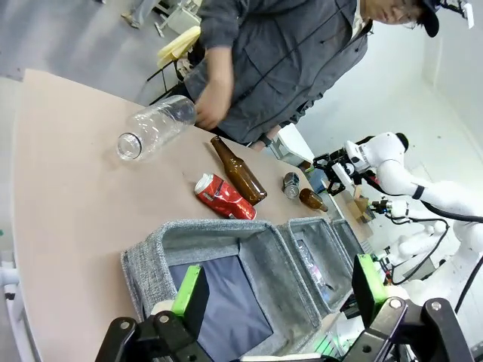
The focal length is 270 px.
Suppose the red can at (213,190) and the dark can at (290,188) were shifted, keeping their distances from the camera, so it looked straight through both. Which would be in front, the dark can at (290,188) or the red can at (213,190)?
The red can
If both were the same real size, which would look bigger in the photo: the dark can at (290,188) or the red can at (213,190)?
The red can
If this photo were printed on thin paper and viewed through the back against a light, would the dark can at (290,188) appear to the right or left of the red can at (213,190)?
Left
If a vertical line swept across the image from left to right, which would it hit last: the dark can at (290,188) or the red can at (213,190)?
The dark can
